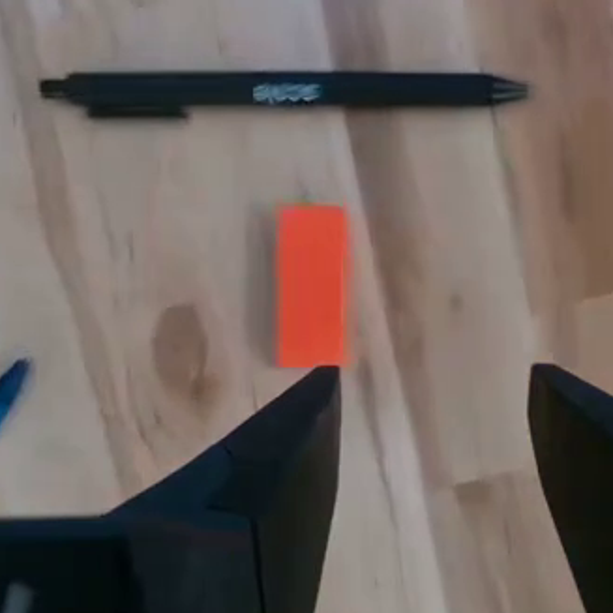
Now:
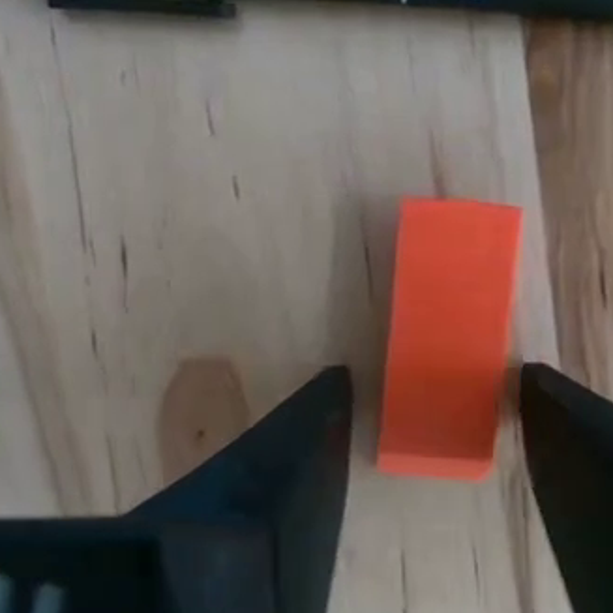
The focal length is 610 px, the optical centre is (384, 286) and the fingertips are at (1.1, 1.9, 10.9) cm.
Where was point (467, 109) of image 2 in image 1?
[316, 157]
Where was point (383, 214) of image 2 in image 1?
[271, 213]
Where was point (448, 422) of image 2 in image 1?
[317, 337]
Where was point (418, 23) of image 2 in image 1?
[286, 114]
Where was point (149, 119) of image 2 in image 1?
[143, 171]
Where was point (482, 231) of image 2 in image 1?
[324, 220]
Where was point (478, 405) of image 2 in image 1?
[330, 319]
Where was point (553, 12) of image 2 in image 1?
[358, 103]
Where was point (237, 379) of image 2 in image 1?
[197, 317]
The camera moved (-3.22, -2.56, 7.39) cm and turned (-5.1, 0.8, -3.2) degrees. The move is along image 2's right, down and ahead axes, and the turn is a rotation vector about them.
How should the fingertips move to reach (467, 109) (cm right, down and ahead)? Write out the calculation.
Same point in image 1: (316, 157)
Lens distortion: small
Corrected for the turn = (316, 157) rotated by (5.1, -0.8, 3.2) degrees = (315, 95)
Shift in x = 315 - 467 = -152 px
Pixels from centre = 315 - 384 = -69 px
Depth = (focal length * move right - pixels from centre * move ahead) / shift = (610 * (-3.22) - (-69) * 7.39) / (-152) = (-1964.2 - (-509.91)) / (-152) = -1454.29 / (-152) = 9.6 cm
Right of the camera = (x - centre x) * depth / focal length = (467 - 384) * 9.6 / 610 = 1.3 cm
Down from the camera = (y - centre y) * depth / focal length = (109 - 286) * 9.6 / 610 = -2.8 cm
Offset = (right, down, depth) - fingertips = (1.3, -2.8, 9.6) - (1.1, 1.9, 10.9) = (0.2, -4.7, -1.3) cm
Is that point where the fingertips would close? no
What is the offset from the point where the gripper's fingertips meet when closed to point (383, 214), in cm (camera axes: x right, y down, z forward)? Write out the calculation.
Same point in image 1: (271, 213)
Lens distortion: small
Corrected for the turn = (271, 213) rotated by (5.1, -0.8, 3.2) degrees = (266, 150)
Shift in x = 266 - 383 = -117 px
Pixels from centre = 266 - 384 = -118 px
Depth = (focal length * move right - pixels from centre * move ahead) / shift = (610 * (-3.22) - (-118) * 7.39) / (-117) = (-1964.2 - (-872.02)) / (-117) = -1092.18 / (-117) = 9.3 cm
Right of the camera = (x - centre x) * depth / focal length = (383 - 384) * 9.3 / 610 = 0.0 cm
Down from the camera = (y - centre y) * depth / focal length = (214 - 286) * 9.3 / 610 = -1.1 cm
Offset = (right, down, depth) - fingertips = (0.0, -1.1, 9.3) - (1.1, 1.9, 10.9) = (-1.1, -3.0, -1.6) cm
Is that point where the fingertips would close? no
